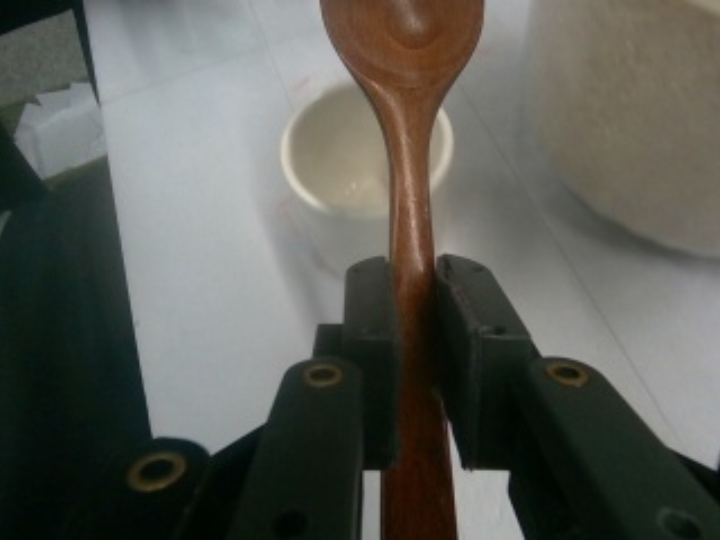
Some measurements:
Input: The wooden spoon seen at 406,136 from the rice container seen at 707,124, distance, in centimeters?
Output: About 9.8 cm
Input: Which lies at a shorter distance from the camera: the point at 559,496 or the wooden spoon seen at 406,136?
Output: The point at 559,496
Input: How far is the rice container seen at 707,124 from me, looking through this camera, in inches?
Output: About 5.5 in
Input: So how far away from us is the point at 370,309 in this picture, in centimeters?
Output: About 8.1 cm
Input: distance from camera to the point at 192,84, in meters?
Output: About 0.293 m
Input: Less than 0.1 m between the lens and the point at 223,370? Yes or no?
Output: No
